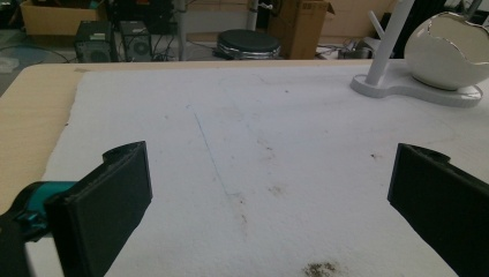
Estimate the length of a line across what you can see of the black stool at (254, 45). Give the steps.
Real size: about 30.0 cm
Edge pixels: (217, 45), (279, 45)
Size in pixels = 279 - 217 = 62 px
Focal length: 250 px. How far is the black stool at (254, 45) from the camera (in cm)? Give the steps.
Depth = focal length * real size / size in pixels = 250 * 30.0 / 62 = 121.0 cm
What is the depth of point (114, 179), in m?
0.069
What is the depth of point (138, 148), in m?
0.084
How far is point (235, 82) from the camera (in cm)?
37.6
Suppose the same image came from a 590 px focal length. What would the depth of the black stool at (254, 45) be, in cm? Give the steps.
Depth = focal length * real size / size in pixels = 590 * 30.0 / 62 = 285.5 cm
